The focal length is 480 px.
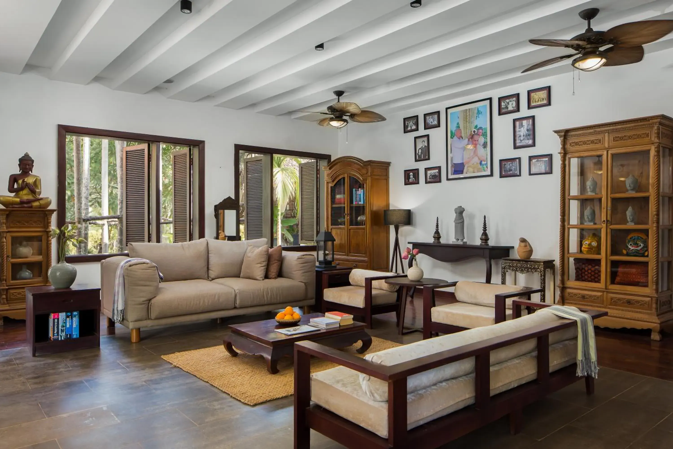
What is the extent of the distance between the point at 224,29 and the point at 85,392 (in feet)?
10.5

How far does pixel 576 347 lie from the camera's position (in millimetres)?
2771

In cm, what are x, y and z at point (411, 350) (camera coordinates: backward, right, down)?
(-198, 31, 52)

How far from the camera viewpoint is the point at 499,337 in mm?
2254

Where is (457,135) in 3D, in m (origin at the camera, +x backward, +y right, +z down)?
(-6.74, 1.71, -1.26)

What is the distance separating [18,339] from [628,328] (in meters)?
5.83

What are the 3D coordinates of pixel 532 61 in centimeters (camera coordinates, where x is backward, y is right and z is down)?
(-520, 213, -177)

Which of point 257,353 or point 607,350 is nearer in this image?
point 257,353

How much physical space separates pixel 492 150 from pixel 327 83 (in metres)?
2.35

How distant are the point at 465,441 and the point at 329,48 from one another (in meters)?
4.04

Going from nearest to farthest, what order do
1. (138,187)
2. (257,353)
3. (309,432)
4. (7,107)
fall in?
(309,432)
(257,353)
(7,107)
(138,187)

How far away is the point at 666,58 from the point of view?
190 inches

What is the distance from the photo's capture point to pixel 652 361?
377cm

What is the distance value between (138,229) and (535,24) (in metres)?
5.48

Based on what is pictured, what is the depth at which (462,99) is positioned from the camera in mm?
6672

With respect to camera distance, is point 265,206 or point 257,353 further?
point 265,206

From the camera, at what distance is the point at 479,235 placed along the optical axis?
6.49 m

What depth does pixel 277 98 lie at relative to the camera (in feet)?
23.0

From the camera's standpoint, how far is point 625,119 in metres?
4.81

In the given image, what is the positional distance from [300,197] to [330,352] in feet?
21.8

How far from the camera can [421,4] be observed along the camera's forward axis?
3.93m

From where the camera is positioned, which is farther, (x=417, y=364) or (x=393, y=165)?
(x=393, y=165)

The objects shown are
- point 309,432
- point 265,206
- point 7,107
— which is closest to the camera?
point 309,432
